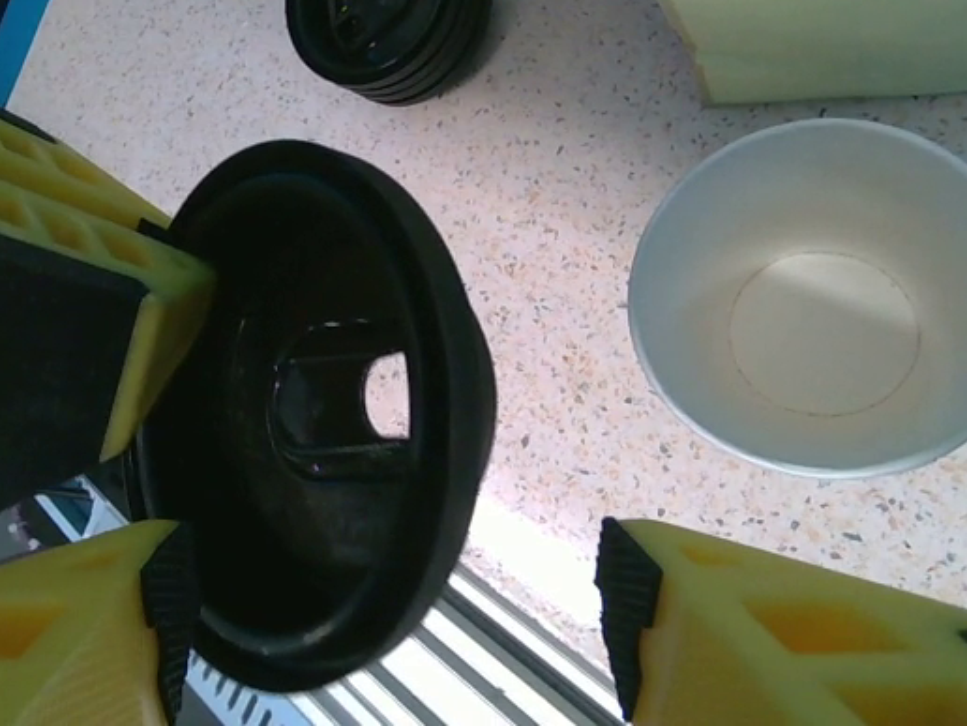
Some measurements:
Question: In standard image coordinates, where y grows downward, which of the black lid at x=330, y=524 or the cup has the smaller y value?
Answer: The cup.

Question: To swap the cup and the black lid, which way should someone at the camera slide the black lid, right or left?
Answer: Right.

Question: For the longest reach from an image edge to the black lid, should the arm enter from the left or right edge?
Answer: Right.

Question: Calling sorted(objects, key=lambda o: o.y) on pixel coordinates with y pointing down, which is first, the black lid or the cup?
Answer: The cup.

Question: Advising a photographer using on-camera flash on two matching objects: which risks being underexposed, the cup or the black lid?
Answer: The cup.

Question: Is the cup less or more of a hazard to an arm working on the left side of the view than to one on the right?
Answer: Less.

